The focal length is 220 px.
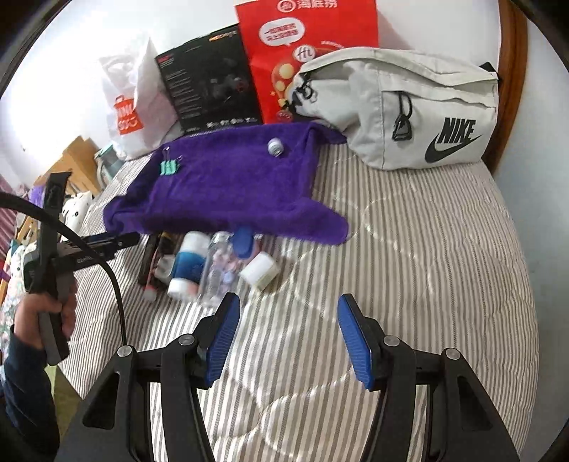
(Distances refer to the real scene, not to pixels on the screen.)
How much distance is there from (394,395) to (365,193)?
26.4 cm

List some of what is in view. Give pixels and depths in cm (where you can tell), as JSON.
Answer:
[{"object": "green binder clip", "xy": [169, 167], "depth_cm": 36.0}, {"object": "white roll", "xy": [259, 272], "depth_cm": 20.7}, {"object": "clear bottle", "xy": [217, 270]}, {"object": "purple towel", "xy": [228, 185], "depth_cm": 31.6}, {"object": "small white USB light", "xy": [275, 146], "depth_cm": 32.2}, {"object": "grey waist bag", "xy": [402, 107], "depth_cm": 20.4}]

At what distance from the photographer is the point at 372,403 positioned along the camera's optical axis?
0.144 meters

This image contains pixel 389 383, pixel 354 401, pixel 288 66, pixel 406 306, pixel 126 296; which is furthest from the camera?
pixel 288 66

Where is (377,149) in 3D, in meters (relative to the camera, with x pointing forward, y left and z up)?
(0.261, -0.120, 0.125)

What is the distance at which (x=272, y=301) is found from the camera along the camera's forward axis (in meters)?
0.214

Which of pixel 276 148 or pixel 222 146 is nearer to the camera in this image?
pixel 276 148

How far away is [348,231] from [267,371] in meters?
0.174

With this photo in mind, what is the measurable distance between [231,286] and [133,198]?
274 mm

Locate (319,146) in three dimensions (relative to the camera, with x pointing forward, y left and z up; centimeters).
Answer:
(34.0, -5.1, 15.9)

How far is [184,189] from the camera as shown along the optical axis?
33.0 centimetres

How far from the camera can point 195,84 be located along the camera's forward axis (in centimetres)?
34.1

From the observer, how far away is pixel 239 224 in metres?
0.245

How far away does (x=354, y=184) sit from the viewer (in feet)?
0.943

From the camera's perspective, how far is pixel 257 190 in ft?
0.980

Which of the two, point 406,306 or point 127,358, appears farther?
point 406,306

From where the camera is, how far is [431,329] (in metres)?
0.170

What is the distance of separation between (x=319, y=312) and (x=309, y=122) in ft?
0.944
